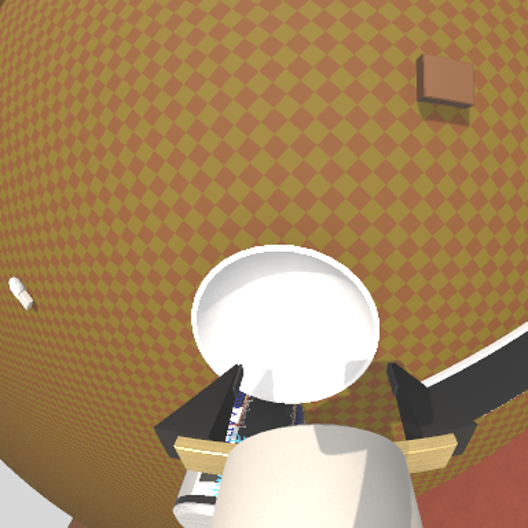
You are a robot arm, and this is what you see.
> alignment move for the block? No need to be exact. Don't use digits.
Sixty-seven millimetres to the right, then one hundred forty-five millimetres up.
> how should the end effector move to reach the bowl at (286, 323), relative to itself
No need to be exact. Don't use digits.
Eighteen millimetres to the left, then one millimetre up, then forty-five millimetres forward.
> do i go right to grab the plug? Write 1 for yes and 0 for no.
0
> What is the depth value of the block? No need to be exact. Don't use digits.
One hundred twenty-two millimetres.
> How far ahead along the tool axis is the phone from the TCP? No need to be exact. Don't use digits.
Thirty-seven millimetres.
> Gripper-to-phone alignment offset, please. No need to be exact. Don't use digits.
One hundred fifty-six millimetres to the right, then thirty-eight millimetres down.
